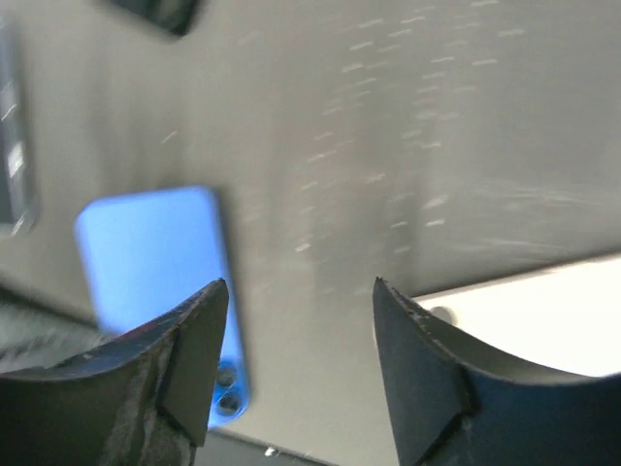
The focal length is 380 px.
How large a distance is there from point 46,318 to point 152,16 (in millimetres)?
181

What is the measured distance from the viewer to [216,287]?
132 millimetres

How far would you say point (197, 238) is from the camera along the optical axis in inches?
8.59

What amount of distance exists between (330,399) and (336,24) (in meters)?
0.214

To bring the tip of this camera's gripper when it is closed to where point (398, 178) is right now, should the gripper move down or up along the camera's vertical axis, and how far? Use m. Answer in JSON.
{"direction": "up", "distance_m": 0.051}

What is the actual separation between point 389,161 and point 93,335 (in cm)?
18.1

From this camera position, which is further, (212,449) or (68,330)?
(212,449)

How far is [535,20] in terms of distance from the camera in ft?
0.578

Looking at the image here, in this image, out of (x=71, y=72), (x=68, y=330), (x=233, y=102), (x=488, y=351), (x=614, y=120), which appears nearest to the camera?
(x=488, y=351)

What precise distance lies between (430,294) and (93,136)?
0.242 meters

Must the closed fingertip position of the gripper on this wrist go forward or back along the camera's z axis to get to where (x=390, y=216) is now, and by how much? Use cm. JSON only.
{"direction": "forward", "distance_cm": 5.7}

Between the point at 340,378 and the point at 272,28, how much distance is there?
206 millimetres

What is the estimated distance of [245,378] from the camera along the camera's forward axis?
242mm

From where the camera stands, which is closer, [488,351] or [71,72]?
[488,351]

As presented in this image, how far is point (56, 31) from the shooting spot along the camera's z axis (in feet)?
0.845

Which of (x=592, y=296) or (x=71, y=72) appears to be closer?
(x=592, y=296)

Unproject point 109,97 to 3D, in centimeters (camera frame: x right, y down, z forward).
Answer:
(-13.4, -9.3, 25.2)

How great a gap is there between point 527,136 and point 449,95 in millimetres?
42

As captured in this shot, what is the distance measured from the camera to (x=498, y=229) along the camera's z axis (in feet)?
0.627

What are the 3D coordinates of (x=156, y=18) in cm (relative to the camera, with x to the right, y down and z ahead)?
(-9.2, -13.0, 22.5)

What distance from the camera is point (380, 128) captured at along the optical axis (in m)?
0.203

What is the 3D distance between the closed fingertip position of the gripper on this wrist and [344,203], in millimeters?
78

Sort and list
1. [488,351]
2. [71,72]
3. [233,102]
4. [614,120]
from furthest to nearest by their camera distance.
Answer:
[71,72], [233,102], [614,120], [488,351]

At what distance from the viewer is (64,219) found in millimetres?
276

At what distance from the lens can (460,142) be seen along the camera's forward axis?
192 mm

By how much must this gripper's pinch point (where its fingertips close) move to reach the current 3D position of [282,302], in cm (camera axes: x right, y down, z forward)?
(-1.3, 2.0, 8.2)

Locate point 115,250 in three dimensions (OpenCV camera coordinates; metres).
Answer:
(-0.104, 0.008, 0.202)
